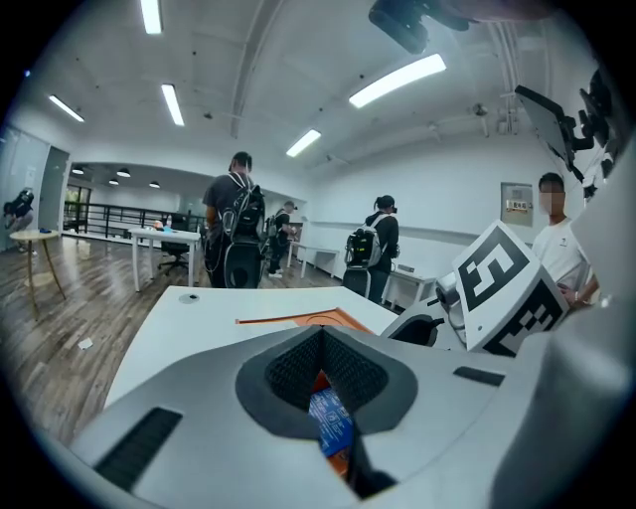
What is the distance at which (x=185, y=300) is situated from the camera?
0.343 meters

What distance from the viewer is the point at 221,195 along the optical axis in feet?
3.296

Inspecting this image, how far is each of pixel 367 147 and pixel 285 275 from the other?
3.312 meters

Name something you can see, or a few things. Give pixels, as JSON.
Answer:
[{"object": "blue packet", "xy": [330, 419]}]

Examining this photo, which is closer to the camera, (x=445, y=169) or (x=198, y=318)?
(x=198, y=318)

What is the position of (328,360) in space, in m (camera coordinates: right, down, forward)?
(0.005, 0.075, 0.091)

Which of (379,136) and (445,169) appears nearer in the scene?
(445,169)

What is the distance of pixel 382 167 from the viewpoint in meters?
2.744

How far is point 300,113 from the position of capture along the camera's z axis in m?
2.320

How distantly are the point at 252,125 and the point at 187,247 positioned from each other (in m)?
3.077

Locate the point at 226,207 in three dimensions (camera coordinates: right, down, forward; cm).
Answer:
(-73.4, -35.3, 102.5)

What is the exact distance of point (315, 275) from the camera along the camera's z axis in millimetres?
3748

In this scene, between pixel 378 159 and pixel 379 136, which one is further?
pixel 378 159

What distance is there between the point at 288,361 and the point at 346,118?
133.79 inches

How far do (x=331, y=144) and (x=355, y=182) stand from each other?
1088 mm

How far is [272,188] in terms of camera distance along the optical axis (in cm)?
413.5

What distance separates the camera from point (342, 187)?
368.9cm

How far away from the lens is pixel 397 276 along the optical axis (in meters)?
2.038
